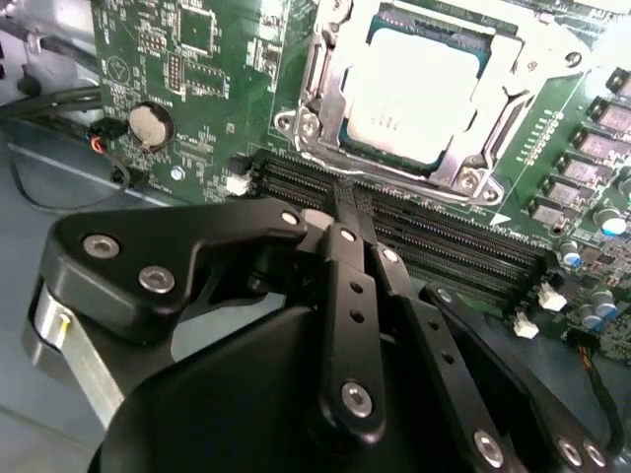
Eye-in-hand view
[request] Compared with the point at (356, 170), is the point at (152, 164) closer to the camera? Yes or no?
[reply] no
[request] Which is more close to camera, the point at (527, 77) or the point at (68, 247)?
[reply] point at (68, 247)
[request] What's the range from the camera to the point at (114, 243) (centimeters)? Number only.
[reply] 7.4
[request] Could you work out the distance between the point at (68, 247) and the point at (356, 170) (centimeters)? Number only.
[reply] 12.6
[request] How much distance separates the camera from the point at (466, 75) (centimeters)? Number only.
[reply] 13.5
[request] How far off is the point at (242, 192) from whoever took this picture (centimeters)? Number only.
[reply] 18.1
